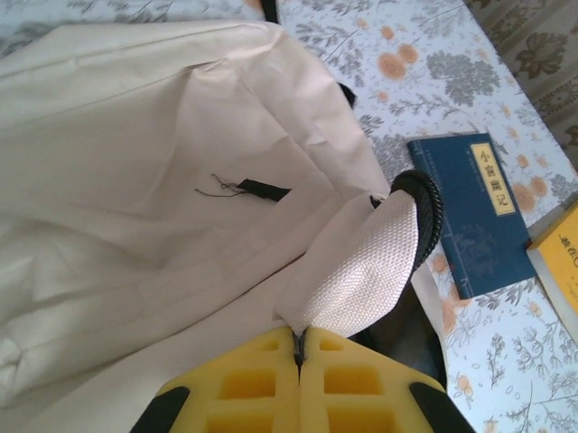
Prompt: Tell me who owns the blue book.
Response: I can't tell from the photo who owns the blue book.

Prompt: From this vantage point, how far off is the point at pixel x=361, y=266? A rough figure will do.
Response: 10 cm

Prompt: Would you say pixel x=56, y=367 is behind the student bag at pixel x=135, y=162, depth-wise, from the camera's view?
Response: No

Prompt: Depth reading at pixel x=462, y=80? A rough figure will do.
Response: 48 cm

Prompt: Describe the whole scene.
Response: Yellow gripper jaws hold a piece of cream mesh fabric with a dark edge, next to a large spread of cream cloth. To the right, a blue book and part of a yellow book lie on a light surface with a floral pattern.

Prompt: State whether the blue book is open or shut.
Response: Shut

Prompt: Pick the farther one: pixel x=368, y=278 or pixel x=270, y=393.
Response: Pixel x=368, y=278

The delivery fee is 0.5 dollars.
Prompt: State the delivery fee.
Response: The delivery fee is 0.5 dollars.

